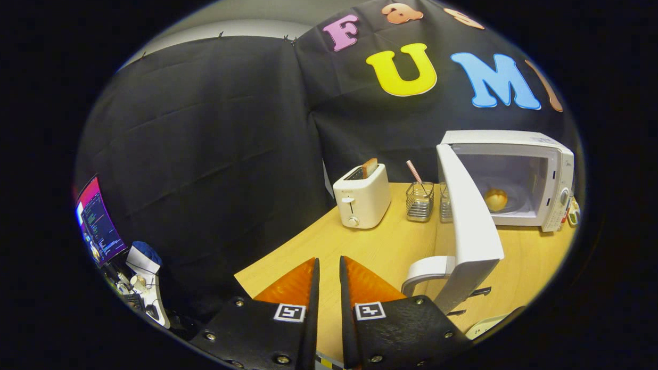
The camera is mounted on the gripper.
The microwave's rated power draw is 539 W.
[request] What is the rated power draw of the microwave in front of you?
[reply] 539 W
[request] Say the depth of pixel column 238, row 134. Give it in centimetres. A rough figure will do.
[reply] about 66 centimetres
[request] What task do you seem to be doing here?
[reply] I seem to be putting food into the microwave or taking it out.
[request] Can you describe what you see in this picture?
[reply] I see a pale wooden table with a white toaster, a glass holder and an open white microwave on it, in front of black cloth decorated with colourful letters, with my gripper's two orange-and-black fingers in the foreground.
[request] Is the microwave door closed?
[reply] No, the microwave door is open.
